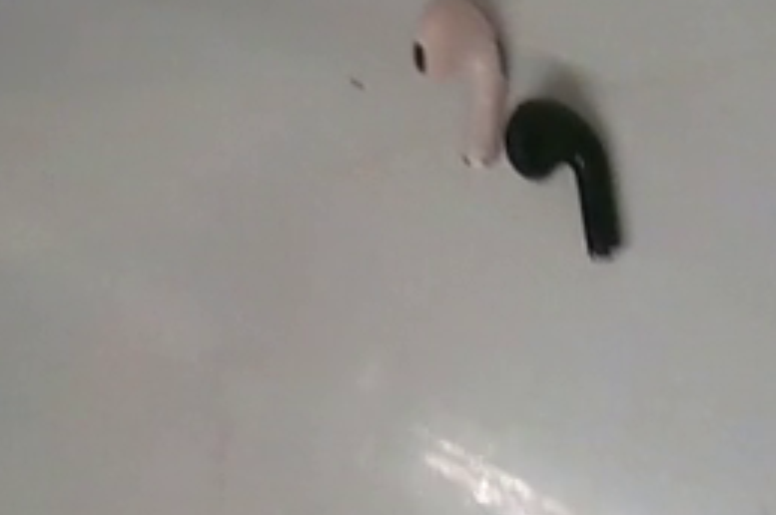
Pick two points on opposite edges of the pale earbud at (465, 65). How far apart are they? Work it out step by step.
Real span ≈ 3.0 cm
Edges: (432, 0), (502, 139)
Span in the image = sqrt((502 - 432)^2 + (139 - 0)^2) = 156 px
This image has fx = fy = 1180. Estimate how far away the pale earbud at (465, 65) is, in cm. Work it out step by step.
Distance = focal length * real span / span in the image = 1180 * 3.0 / 156 = 22.7 cm
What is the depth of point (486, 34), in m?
0.224
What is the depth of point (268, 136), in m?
0.260
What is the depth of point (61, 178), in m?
0.302
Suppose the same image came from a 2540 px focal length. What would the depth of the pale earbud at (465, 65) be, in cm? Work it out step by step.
Distance = focal length * real span / span in the image = 2540 * 3.0 / 156 = 48.8 cm
